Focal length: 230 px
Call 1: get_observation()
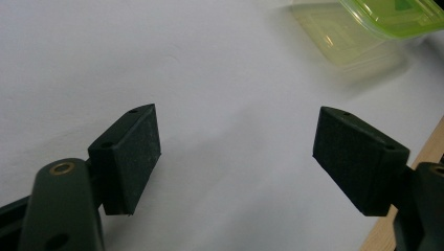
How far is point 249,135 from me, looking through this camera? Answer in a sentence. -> I'd estimate 5.6 inches.
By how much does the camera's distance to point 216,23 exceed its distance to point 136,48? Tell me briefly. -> Approximately 1.6 inches.
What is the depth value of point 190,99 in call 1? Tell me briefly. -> Somewhere near 5.5 inches.
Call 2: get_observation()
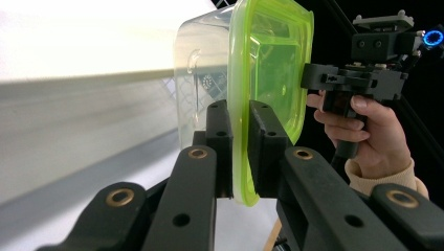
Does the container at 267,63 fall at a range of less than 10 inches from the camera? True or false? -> True
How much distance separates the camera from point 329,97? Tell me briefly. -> Roughly 10.2 inches.
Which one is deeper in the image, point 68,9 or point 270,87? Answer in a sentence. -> Point 68,9 sits farther back.
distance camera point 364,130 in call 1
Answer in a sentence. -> It's 3.0 inches away.
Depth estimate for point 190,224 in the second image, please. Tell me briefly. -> Depth: 2.0 inches.
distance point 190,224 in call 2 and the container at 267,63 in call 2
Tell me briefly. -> About 6.7 inches apart.
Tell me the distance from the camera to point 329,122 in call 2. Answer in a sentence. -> Point 329,122 in call 2 sits about 10.7 inches away.
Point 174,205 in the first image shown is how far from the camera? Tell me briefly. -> About 4.2 inches.
